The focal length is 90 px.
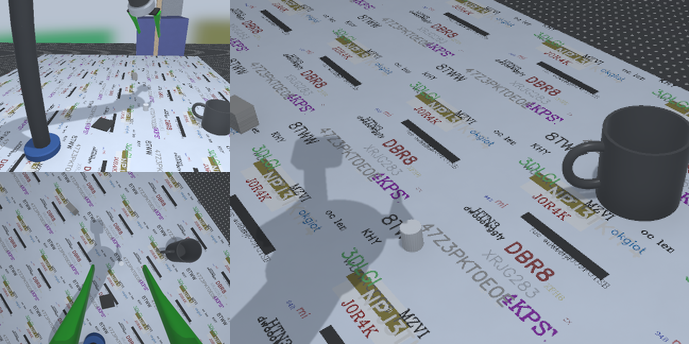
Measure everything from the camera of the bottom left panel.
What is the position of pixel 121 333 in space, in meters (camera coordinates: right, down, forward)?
(0.029, 0.317, 0.388)

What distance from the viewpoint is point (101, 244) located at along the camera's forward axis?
15.59 inches

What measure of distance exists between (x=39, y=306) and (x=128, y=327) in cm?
39.6

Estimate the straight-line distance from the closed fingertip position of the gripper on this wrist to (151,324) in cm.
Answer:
39.1

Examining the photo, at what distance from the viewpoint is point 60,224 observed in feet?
1.332

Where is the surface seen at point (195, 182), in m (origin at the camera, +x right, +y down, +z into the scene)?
(0.844, -0.802, 0.978)

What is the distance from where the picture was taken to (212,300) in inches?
14.60

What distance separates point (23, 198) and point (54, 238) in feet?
0.763

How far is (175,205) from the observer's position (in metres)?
0.382

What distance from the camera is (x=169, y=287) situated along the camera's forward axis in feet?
1.246

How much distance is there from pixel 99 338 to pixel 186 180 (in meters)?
1.530

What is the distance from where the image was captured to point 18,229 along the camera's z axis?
416 mm

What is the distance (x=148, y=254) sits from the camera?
38.5 cm

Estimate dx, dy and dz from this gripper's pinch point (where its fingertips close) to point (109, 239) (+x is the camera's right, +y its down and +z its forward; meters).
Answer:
(-0.029, -0.091, 0.266)

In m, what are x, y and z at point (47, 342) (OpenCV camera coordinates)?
(-0.292, 0.369, 0.404)

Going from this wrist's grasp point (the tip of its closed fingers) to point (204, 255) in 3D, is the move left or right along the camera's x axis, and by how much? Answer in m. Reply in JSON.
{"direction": "right", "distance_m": 0.354}

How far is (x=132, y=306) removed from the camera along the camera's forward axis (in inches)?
15.22

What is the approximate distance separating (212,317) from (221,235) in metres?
0.332

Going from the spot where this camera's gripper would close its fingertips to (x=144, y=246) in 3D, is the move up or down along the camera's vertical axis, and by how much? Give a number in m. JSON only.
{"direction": "up", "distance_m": 0.058}

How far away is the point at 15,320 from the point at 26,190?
1.910 ft

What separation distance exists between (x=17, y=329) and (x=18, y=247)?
36.3 centimetres

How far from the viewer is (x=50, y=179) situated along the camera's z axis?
410 millimetres
